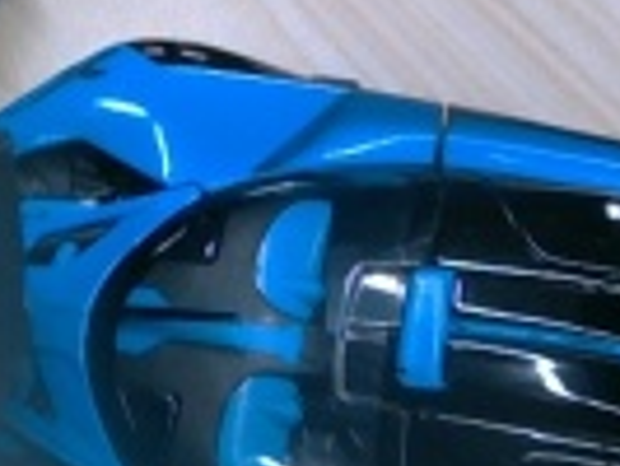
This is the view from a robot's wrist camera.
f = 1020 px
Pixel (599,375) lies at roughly 92 mm from the camera.
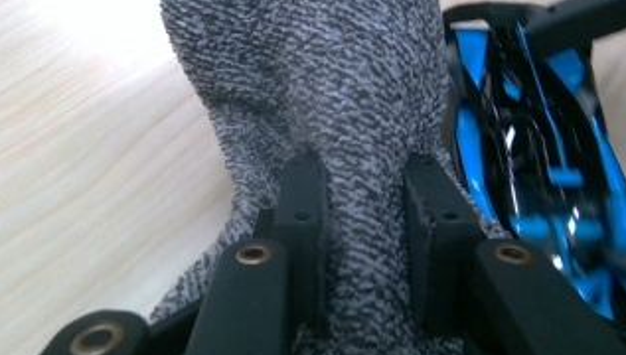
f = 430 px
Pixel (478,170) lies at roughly 156 mm from the camera.
